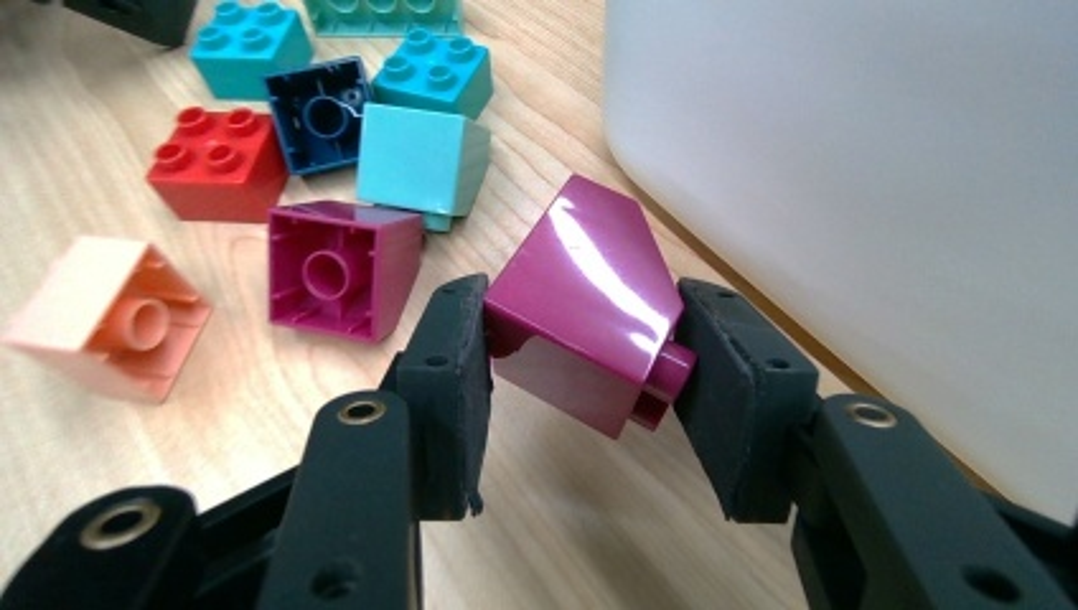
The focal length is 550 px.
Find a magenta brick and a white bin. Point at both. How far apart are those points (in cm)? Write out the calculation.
Magenta brick: pixel (588, 306), depth ≈ 9.3 cm
White bin: pixel (865, 191), depth ≈ 10.4 cm
Offset across the image ≈ 5.8 cm
Depth offset = 10.4 - 9.3 = 1.1 cm
Distance = √(offset across the image² + depth offset²) = √(5.8² + 1.1²) = 5.9 cm
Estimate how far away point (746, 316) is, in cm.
8.7
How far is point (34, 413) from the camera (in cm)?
14.7
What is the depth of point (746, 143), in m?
0.122
